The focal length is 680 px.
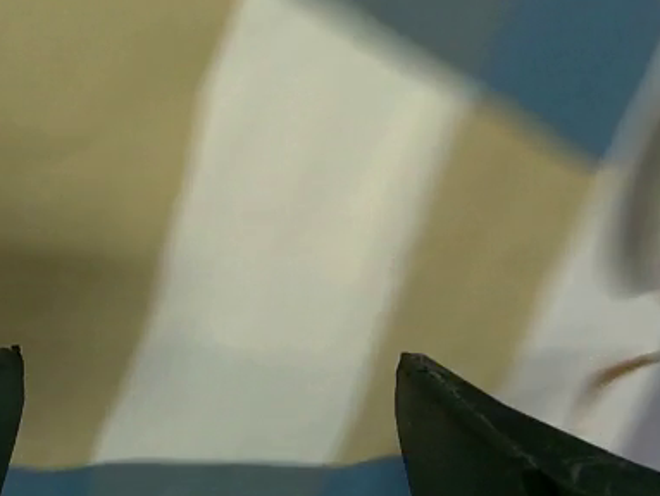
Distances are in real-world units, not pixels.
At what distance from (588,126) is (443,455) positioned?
1.239 ft

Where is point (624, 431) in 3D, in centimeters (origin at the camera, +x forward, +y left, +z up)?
(71.1, -29.1, -18.4)

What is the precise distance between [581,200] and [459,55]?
0.598 ft

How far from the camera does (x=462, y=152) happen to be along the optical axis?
0.370m

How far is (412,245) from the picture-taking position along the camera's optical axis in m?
0.367

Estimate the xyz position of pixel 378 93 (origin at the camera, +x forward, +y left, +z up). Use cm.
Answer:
(31.1, -2.0, 6.8)

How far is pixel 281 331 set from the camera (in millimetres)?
321

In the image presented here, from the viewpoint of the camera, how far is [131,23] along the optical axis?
218mm

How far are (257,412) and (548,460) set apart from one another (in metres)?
0.256

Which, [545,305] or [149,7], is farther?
[545,305]

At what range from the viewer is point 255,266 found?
29.3cm

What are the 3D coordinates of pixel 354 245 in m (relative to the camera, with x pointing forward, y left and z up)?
(0.334, -0.011, 0.001)

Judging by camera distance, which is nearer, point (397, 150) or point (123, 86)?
point (123, 86)

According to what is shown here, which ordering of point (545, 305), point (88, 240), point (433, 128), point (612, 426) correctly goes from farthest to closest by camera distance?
1. point (612, 426)
2. point (545, 305)
3. point (433, 128)
4. point (88, 240)

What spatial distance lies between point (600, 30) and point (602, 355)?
0.292m

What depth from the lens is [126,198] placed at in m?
0.237

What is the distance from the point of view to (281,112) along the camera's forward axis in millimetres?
274

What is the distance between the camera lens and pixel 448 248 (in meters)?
0.391

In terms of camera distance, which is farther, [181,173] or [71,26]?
[181,173]

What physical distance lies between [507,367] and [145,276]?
0.314 m

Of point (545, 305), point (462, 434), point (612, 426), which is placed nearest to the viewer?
point (462, 434)

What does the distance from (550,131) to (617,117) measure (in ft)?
0.251

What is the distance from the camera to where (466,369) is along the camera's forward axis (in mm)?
453
